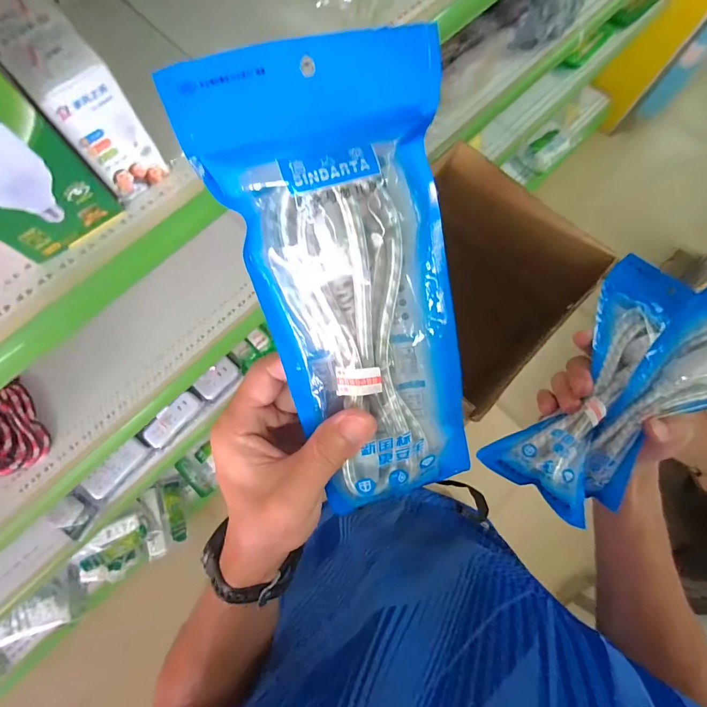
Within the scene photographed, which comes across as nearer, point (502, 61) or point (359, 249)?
point (359, 249)

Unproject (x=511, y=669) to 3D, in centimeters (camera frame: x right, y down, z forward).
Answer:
(9.4, 18.7, 22.4)

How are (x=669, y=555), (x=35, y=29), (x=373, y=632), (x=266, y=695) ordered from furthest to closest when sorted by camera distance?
(x=669, y=555) > (x=35, y=29) > (x=373, y=632) > (x=266, y=695)

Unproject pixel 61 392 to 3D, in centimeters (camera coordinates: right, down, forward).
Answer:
(-51.6, 6.9, 66.7)

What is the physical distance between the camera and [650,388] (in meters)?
0.31

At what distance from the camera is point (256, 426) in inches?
8.32

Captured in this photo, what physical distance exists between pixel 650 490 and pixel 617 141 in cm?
207.9

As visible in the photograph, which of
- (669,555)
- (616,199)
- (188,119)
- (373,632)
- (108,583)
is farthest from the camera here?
(616,199)

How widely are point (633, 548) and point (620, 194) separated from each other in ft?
6.88

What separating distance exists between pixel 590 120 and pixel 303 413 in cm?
219.8

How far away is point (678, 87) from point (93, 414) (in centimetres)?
235.6

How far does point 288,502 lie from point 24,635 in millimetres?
1624

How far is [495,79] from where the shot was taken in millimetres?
847

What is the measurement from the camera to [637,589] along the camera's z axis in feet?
1.18

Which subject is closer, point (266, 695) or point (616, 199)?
point (266, 695)

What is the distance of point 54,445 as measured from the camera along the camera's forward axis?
64.8 centimetres

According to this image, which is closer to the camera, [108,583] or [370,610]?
[370,610]

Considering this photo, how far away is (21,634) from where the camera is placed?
118.4cm

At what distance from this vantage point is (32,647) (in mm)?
1209

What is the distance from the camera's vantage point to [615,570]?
37.2 cm

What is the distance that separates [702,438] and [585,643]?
135.5 centimetres

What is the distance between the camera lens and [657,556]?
35.6cm

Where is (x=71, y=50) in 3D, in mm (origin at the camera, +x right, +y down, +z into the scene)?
(-226, -243, 303)
